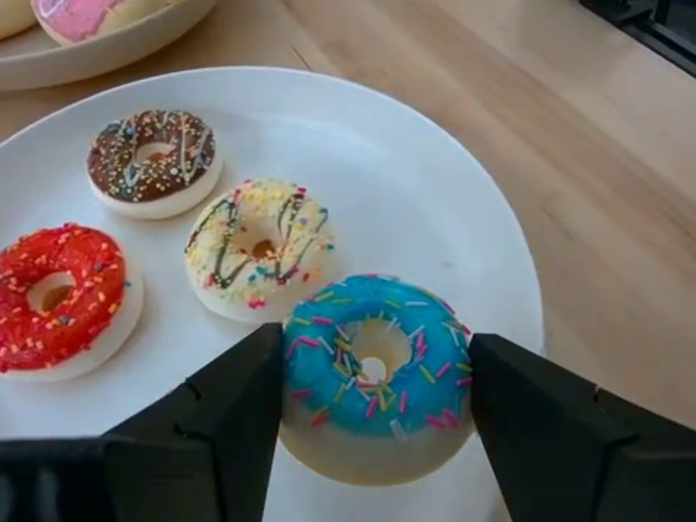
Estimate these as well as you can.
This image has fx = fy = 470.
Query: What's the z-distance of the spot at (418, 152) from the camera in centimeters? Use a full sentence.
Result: The estimated depth of the spot at (418, 152) from the camera is 16.8 centimetres.
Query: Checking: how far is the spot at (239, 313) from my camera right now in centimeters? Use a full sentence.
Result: In this image, the depth of the spot at (239, 313) is roughly 13.5 centimetres.
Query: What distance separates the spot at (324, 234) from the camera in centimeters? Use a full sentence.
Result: The scene depth at the spot at (324, 234) is 14.5 centimetres.
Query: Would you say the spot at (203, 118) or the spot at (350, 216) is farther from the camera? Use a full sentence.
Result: Between the spot at (203, 118) and the spot at (350, 216), the one lying at greater depth is the spot at (203, 118).
